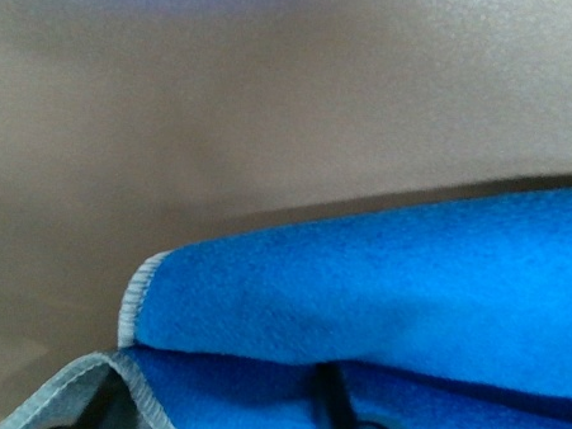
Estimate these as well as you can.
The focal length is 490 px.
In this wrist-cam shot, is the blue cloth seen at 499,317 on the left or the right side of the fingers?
right
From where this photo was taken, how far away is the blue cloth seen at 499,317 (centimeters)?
12.2 cm
